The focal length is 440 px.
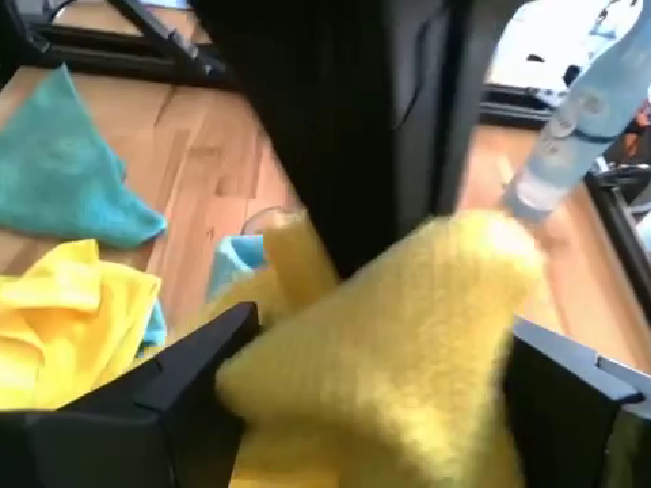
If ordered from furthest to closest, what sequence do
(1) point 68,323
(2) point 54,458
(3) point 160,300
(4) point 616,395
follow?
1. (3) point 160,300
2. (1) point 68,323
3. (4) point 616,395
4. (2) point 54,458

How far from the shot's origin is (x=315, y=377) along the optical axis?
0.229ft

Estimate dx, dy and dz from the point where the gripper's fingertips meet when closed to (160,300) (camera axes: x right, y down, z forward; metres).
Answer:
(-0.155, 0.031, 0.277)

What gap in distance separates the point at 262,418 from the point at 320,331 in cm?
2.0

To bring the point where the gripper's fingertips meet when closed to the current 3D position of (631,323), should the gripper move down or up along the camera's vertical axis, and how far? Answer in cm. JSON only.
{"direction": "down", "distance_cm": 6.2}

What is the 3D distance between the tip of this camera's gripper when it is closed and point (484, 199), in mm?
460

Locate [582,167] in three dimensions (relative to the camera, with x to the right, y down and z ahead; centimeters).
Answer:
(25.7, -7.7, 43.9)

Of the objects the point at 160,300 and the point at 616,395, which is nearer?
the point at 616,395

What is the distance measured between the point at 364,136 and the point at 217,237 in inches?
14.93

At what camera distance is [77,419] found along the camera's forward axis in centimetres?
4.0

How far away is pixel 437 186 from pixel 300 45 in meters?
0.034

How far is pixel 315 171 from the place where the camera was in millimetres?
82

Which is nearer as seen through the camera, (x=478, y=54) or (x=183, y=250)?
(x=478, y=54)

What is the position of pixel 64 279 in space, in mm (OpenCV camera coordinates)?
(-203, 28, 340)

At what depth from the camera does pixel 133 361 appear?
334mm

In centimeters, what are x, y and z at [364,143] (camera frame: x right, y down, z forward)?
(0.6, -1.7, 7.4)

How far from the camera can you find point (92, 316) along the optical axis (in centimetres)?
33.6

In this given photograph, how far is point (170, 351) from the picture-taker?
7.5 centimetres

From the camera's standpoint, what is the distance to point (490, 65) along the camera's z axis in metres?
0.085

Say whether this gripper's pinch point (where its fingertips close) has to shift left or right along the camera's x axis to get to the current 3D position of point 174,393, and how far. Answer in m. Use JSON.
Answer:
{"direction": "left", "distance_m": 0.031}

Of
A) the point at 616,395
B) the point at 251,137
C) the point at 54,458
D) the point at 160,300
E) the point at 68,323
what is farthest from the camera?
the point at 251,137

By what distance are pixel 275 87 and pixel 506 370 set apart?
68mm

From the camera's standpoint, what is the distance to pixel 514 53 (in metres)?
0.725

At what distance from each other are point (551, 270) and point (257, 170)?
34.0 centimetres

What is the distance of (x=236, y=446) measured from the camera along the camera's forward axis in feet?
0.281

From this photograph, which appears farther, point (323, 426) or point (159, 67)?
point (159, 67)

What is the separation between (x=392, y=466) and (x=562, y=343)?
0.038 m
